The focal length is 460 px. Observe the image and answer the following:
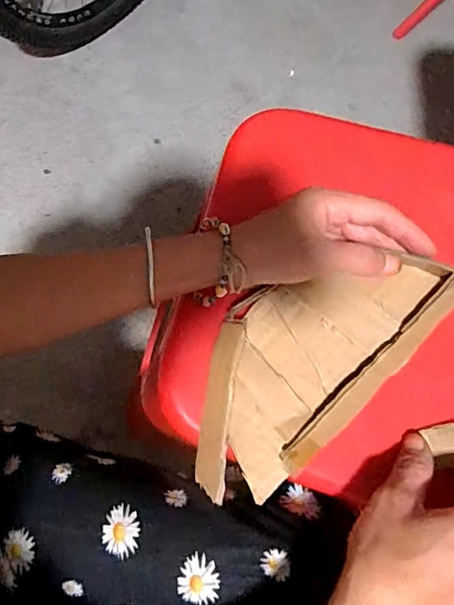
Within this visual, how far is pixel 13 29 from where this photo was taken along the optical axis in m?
0.764

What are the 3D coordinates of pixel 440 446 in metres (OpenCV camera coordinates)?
(0.132, 0.090, 0.350)

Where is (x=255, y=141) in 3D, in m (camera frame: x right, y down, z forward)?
(0.020, -0.141, 0.392)

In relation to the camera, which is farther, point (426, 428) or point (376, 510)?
point (426, 428)

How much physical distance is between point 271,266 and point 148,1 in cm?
93.7

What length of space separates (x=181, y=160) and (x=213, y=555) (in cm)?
71.0

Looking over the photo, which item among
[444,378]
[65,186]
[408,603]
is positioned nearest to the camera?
[408,603]

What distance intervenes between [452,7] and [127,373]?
103.7 centimetres

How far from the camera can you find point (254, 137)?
15.41 inches

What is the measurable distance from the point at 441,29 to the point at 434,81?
0.419 feet

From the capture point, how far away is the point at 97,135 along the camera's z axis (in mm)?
877

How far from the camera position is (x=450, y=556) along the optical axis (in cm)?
27.6

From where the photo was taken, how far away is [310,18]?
1039 mm

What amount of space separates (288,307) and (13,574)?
29.1 centimetres

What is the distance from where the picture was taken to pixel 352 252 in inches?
12.27

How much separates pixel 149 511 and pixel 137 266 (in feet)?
0.614

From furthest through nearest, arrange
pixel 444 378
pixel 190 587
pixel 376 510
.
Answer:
pixel 444 378 > pixel 190 587 > pixel 376 510

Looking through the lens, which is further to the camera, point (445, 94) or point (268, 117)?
point (445, 94)

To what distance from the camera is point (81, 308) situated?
311 mm

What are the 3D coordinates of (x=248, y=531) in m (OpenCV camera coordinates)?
(0.008, 0.157, 0.354)

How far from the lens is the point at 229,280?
31.2cm

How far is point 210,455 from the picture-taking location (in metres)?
0.327

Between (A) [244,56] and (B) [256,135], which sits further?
(A) [244,56]
